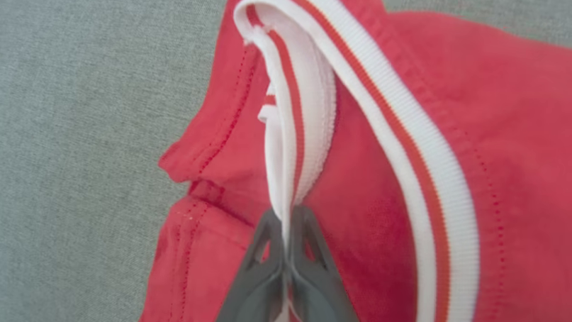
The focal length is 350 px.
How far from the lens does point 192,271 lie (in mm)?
139

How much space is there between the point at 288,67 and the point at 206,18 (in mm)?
92

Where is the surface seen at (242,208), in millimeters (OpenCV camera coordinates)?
(-18, 19, 143)

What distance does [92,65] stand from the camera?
20.3 centimetres

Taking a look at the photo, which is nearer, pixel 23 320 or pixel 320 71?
pixel 320 71

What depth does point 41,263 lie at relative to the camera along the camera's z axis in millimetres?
180

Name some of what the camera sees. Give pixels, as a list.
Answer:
- red cloth (555, 209)

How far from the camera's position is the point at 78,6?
221 millimetres

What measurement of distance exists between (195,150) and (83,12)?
13.3 cm

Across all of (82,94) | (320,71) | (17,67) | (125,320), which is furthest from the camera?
(17,67)

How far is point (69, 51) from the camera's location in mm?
212

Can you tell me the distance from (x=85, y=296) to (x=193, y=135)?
0.097 metres

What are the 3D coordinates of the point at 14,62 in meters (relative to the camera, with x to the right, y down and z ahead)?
(-0.169, -0.061, 0.228)

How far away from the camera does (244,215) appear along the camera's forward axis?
141mm

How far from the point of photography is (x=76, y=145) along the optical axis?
0.191m

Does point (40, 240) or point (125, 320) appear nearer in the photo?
point (125, 320)

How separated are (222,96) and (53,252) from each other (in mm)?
122

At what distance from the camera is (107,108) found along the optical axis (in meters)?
0.191
